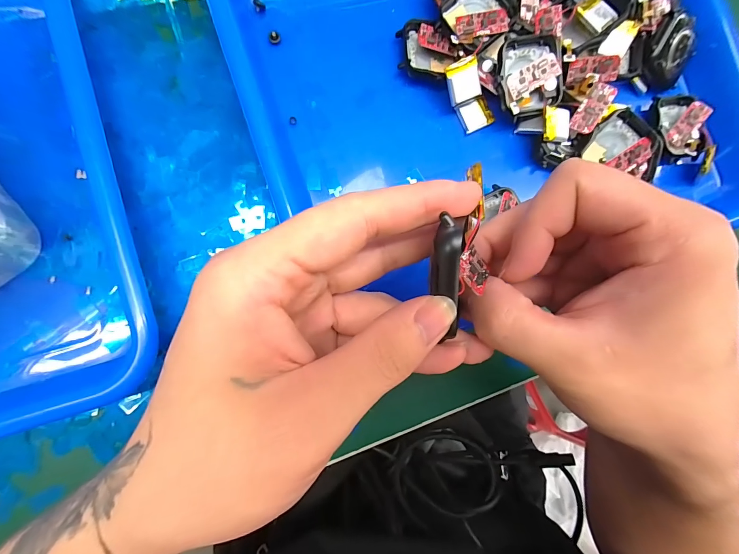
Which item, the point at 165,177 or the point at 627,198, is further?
the point at 165,177

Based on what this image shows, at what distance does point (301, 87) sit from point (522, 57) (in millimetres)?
140

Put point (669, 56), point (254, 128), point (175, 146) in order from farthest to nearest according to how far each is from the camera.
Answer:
point (669, 56) → point (175, 146) → point (254, 128)

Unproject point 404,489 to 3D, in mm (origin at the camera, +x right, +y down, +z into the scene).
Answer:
(32, 195, 292)

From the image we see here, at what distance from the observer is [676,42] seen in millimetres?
211

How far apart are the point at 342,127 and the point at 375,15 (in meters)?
0.08

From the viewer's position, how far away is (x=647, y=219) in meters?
0.10

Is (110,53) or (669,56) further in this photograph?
(669,56)

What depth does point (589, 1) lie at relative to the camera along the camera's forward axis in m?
0.20

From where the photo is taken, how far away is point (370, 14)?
0.21 metres

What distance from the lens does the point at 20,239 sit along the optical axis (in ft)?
0.54

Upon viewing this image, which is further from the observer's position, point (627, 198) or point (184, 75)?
point (184, 75)

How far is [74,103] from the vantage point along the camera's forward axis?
0.16 meters

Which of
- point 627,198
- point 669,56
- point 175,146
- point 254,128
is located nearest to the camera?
point 627,198

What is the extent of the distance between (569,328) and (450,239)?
0.06 metres

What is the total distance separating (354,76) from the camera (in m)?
0.21

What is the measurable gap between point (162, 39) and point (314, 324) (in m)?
0.21

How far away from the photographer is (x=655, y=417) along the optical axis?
0.11 m

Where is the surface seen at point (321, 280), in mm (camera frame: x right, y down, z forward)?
(-17, 1, 112)

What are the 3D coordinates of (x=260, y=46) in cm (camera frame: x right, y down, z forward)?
(-6.6, -14.0, 19.4)

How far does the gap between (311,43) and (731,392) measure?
10.33 inches

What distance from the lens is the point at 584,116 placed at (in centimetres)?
20.3

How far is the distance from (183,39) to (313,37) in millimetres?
80
